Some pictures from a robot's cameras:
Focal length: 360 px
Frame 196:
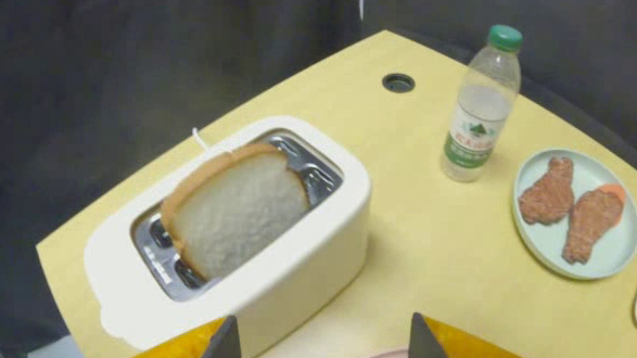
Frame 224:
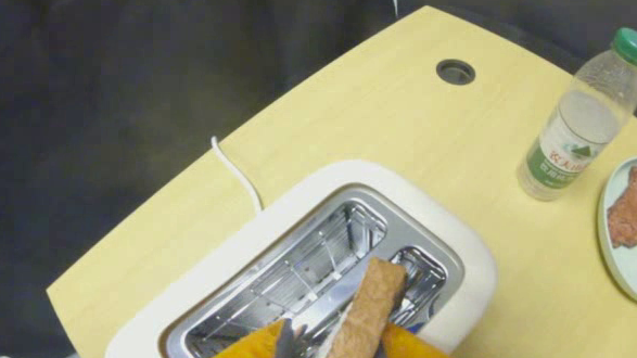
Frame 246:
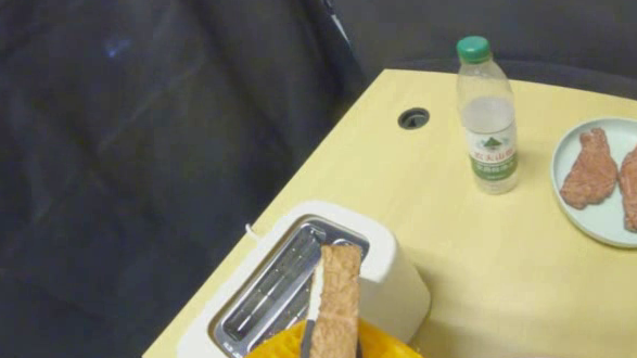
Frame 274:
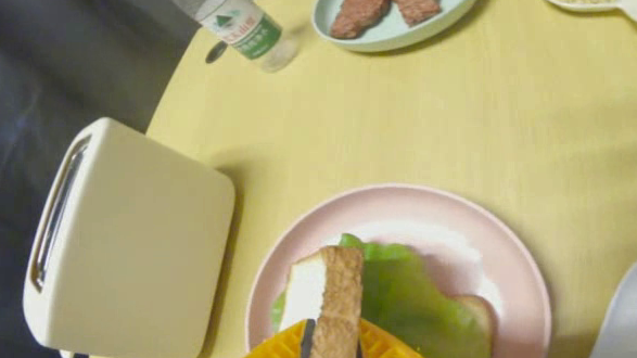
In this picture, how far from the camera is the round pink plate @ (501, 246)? 187 mm
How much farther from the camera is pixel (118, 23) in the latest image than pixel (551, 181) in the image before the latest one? 297 mm
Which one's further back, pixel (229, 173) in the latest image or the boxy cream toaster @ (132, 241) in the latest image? Pixel (229, 173) in the latest image
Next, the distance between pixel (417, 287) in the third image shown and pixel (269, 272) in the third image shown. 133 mm
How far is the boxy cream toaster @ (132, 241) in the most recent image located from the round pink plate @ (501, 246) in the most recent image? 264 mm
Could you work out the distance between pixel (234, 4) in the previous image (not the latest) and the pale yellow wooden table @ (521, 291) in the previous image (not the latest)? 739 mm
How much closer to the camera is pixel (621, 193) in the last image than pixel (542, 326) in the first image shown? 142 mm
